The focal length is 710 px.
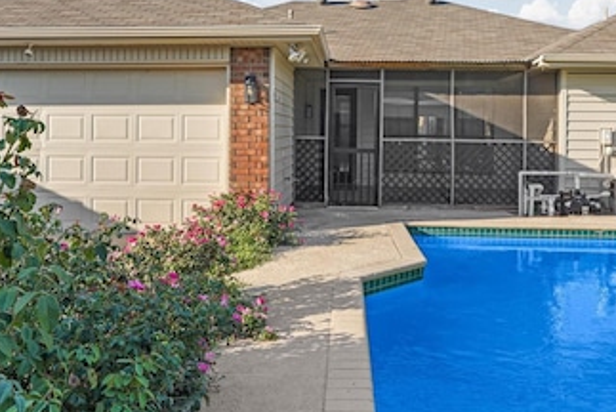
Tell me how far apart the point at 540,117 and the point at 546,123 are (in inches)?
5.4

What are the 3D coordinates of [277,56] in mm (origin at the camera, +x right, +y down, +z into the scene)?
(-400, -1966, 9166)

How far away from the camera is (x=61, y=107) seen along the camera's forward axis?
8.94 meters

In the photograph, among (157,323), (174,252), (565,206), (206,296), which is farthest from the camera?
(565,206)

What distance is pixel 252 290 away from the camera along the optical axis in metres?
6.27

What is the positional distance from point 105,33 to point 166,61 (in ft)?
2.62

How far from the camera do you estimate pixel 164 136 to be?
8867 mm

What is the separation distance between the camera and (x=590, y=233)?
969 centimetres

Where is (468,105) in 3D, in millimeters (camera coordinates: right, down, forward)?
(2815, -1764, 12297)

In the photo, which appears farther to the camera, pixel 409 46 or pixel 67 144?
pixel 409 46

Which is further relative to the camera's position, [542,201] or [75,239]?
[542,201]

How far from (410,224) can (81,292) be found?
739 cm

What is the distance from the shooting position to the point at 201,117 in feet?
28.8

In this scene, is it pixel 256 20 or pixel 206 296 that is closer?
pixel 206 296

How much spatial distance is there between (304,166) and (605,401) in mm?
8280

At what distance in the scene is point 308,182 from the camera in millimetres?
12599

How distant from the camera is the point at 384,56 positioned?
12.0 m

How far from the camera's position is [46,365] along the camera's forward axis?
8.38 feet

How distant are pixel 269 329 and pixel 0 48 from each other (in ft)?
18.8

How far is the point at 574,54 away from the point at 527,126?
172cm

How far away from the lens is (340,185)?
12.5 m

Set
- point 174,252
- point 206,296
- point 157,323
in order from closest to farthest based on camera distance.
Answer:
1. point 157,323
2. point 206,296
3. point 174,252

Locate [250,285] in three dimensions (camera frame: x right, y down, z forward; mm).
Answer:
(-508, 693, 6472)
